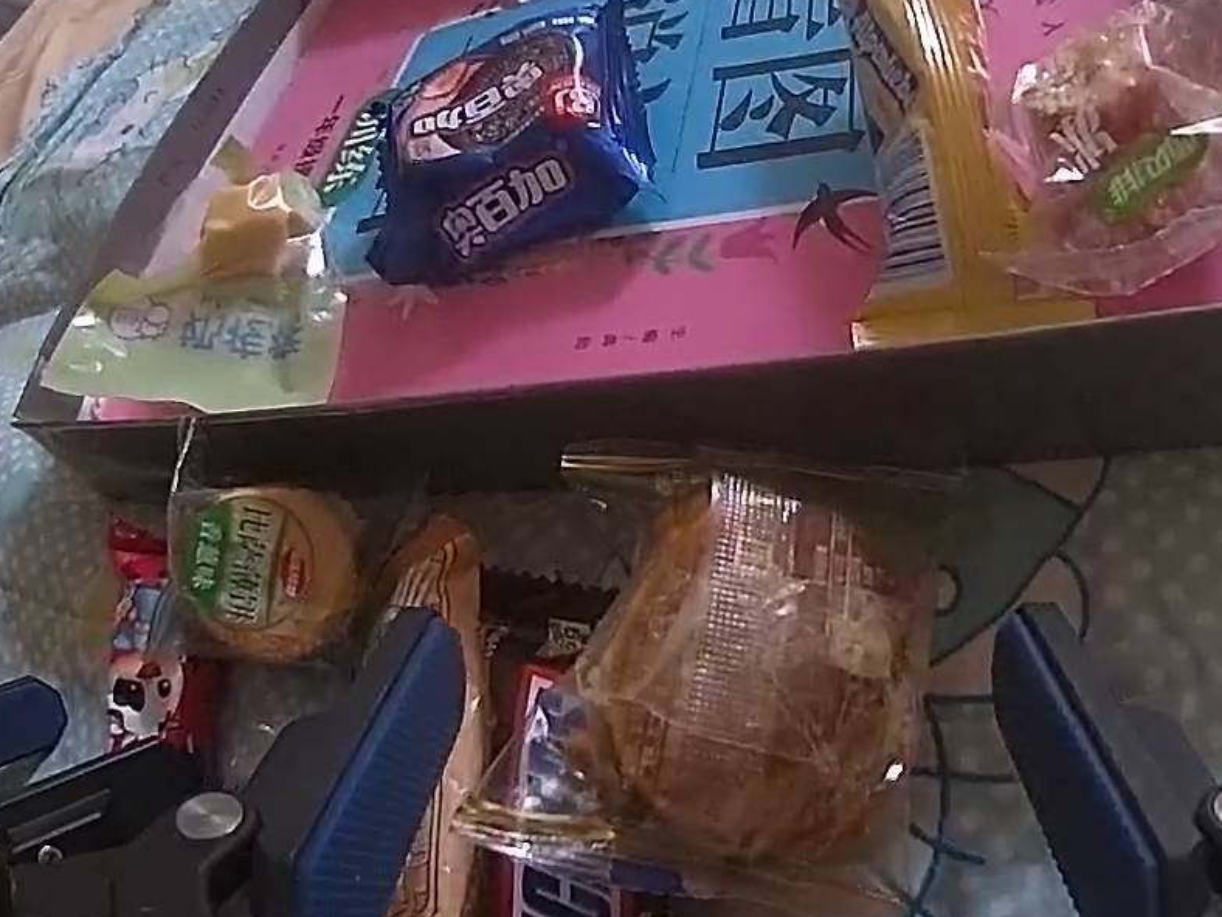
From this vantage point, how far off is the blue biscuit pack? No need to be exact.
~20 cm
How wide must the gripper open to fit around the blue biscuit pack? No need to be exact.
~6 cm
